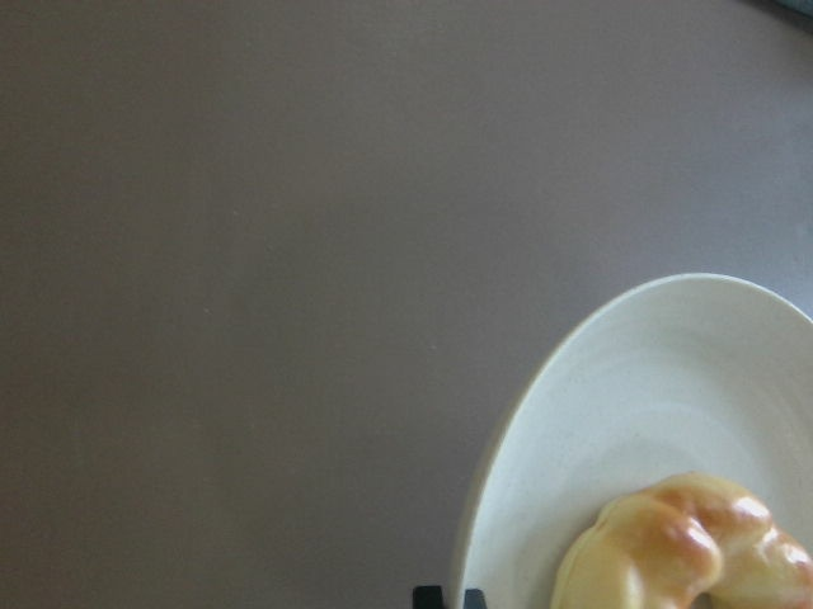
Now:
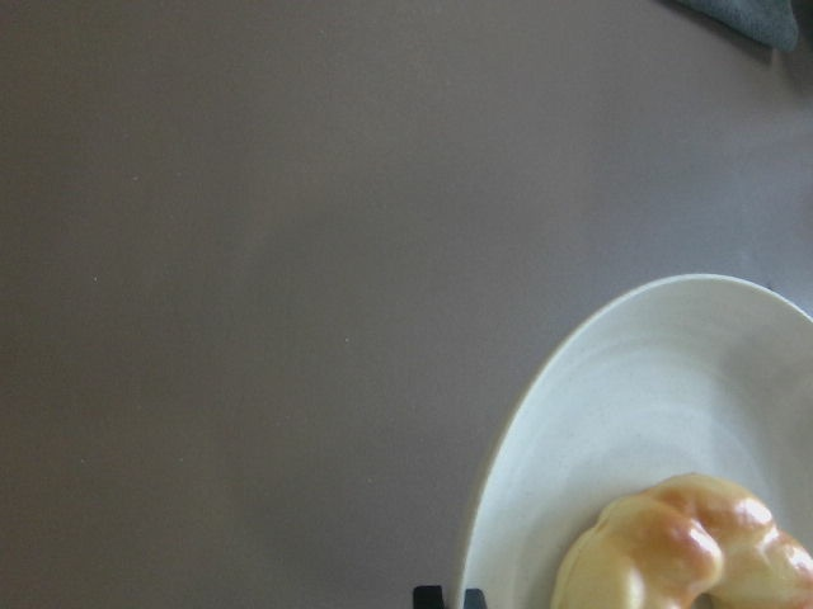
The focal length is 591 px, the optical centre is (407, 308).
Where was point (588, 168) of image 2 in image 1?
[648, 159]
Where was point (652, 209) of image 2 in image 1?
[711, 194]
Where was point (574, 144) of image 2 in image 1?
[634, 136]
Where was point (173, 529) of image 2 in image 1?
[298, 539]
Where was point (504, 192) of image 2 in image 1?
[571, 191]
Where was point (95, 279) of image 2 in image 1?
[209, 312]
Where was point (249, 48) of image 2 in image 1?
[326, 76]
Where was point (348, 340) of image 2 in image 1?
[439, 349]
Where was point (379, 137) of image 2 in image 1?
[451, 150]
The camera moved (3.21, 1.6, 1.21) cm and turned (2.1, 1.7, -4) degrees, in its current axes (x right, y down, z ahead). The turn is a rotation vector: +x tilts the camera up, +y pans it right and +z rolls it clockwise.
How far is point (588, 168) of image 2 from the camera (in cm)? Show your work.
In image 1: (648, 159)
Lens distortion: small
With the camera's turn undone = (648, 159) rotated by (-2.1, -1.7, 4) degrees = (635, 200)
Shift in x = 635 − 588 = 47 px
Pixels from centre = 635 − 407 = 228 px
Depth = (focal length × move right − pixels from centre × move ahead) / shift = (591 × 3.21 − 228 × 1.21) / 47 = (1897.11 − 275.88) / 47 = 1621.23 / 47 = 34.5 cm
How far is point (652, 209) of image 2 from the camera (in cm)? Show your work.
In image 1: (711, 194)
Lens distortion: small
With the camera's turn undone = (711, 194) rotated by (-2.1, -1.7, 4) degrees = (694, 238)
Shift in x = 694 − 652 = 42 px
Pixels from centre = 694 − 407 = 287 px
Depth = (focal length × move right − pixels from centre × move ahead) / shift = (591 × 3.21 − 287 × 1.21) / 42 = (1897.11 − 347.27) / 42 = 1549.84 / 42 = 36.9 cm
